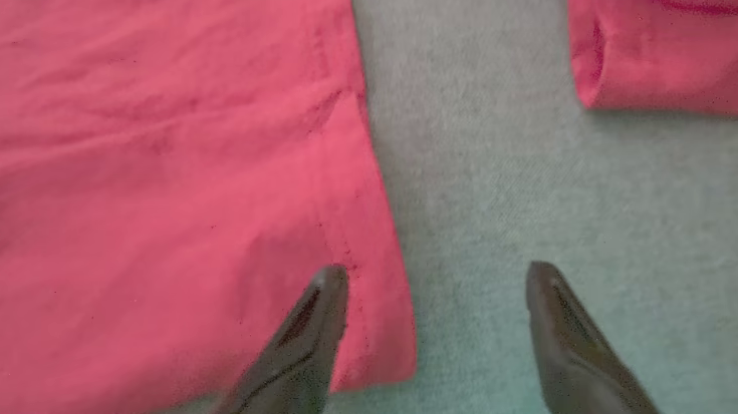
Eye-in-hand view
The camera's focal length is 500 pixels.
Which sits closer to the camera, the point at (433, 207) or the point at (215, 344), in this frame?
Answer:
the point at (215, 344)
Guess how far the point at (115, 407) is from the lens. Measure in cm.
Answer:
12.7 cm
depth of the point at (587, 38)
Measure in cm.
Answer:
15.6 cm
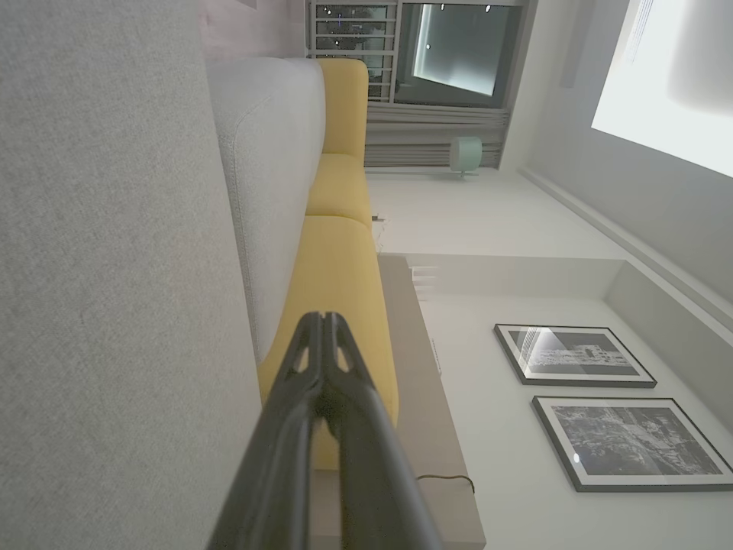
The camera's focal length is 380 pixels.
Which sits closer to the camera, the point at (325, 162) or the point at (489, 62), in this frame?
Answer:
the point at (325, 162)
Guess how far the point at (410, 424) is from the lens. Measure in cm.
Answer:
115.8 cm
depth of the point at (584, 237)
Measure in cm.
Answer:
250.8 cm
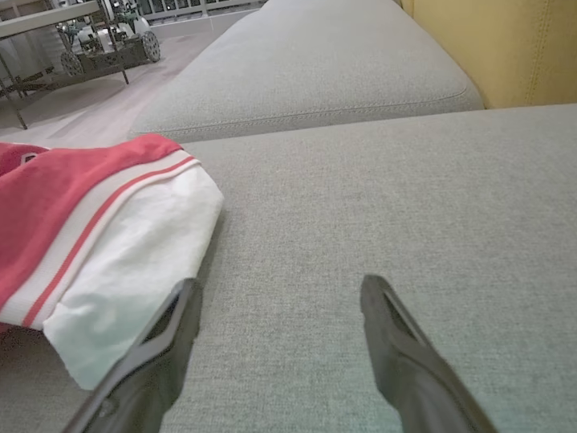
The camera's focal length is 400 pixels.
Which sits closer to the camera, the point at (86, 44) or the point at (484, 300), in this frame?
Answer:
the point at (484, 300)
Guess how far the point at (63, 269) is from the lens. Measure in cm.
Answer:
18.2 cm
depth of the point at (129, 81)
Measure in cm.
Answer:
242.6 cm
